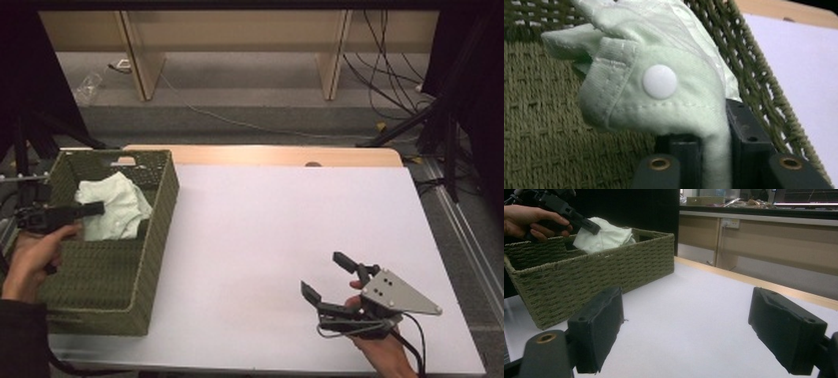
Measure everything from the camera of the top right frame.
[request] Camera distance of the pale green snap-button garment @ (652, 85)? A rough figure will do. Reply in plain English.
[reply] Along the camera's viewing axis, the pale green snap-button garment @ (652, 85) is 8 cm out.
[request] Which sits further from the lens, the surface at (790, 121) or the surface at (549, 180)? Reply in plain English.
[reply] Comparing how far the surface at (549, 180) and the surface at (790, 121) are from the camera, the farther is the surface at (549, 180).
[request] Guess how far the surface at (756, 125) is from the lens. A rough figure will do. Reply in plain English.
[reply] The distance between the lens and the surface at (756, 125) is 9 cm.
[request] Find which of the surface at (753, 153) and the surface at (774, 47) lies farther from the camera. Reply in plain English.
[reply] For the surface at (753, 153) versus the surface at (774, 47), the deeper object is the surface at (774, 47).
